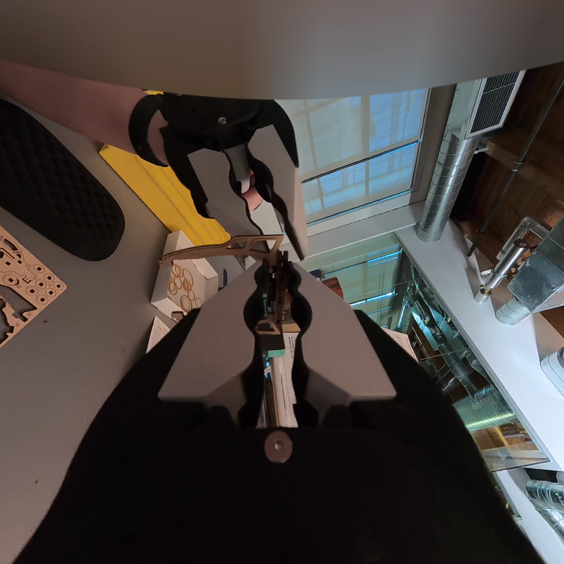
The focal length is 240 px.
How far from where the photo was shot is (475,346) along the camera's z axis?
2.51 metres

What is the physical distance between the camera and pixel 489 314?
2642 millimetres

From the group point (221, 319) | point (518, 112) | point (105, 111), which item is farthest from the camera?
point (518, 112)

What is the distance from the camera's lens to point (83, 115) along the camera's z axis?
0.25 m

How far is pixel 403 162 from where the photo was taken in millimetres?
3240

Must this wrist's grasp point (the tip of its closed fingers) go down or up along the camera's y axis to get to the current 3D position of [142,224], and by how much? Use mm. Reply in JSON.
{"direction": "up", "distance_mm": 94}

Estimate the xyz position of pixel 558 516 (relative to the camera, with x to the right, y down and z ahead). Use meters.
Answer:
(2.582, 2.193, 2.209)

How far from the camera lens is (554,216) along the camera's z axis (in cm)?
238.1

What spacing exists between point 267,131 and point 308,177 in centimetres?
332.9

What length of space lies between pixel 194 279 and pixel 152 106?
0.39 meters

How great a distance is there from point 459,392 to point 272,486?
5.69m

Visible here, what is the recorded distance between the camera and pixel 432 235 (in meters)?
3.28

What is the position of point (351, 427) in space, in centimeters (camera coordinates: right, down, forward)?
(1.6, 3.4, 5.5)

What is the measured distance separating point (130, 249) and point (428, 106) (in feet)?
11.61

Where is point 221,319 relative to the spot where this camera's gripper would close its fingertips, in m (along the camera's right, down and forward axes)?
(-0.021, 0.027, -0.063)

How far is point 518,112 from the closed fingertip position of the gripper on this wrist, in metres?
3.72

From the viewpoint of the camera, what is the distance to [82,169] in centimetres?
32.3

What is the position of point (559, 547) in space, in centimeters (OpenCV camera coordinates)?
(284.4, 272.3, 242.5)

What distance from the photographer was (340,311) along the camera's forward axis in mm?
93

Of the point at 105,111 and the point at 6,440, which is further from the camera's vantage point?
the point at 105,111

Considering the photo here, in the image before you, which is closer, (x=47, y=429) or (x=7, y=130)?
(x=47, y=429)

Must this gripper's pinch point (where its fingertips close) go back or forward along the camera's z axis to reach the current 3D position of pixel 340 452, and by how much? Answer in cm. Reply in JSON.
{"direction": "back", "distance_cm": 10.4}

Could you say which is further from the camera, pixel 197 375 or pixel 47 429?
pixel 47 429

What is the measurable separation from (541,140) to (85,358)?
3.65 metres

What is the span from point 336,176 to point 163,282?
3.34m

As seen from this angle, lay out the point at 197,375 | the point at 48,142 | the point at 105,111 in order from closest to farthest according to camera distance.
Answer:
the point at 197,375, the point at 105,111, the point at 48,142

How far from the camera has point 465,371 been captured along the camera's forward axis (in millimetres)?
3751
